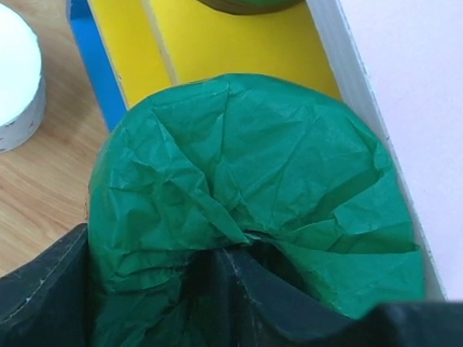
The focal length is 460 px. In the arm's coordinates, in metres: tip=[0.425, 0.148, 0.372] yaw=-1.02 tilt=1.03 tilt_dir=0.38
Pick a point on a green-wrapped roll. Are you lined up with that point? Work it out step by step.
Green-wrapped roll: at (257, 163)
Where the gripper would land if it went straight down: (152, 237)
Gap right in the picture ~ 0.017 m
Gap up in the picture ~ 0.019 m
Picture right, in the arm's axes = (cos(yaw), sin(yaw)) = (cos(-1.02), sin(-1.02)) = (0.523, -0.852)
Picture up, in the arm's axes = (-sin(yaw), cos(yaw)) = (0.852, 0.523)
Move = gap right * picture right + gap up * picture up = 0.017 * (0.523, -0.852) + 0.019 * (0.852, 0.523) = (0.025, -0.005) m
Target = tip + move = (0.425, 0.148) + (0.025, -0.005) = (0.450, 0.143) m
Length of the move = sqrt(0.025**2 + (-0.005)**2) = 0.025 m
Lined up (within 0.02 m)? 0.025 >= 0.02, so no
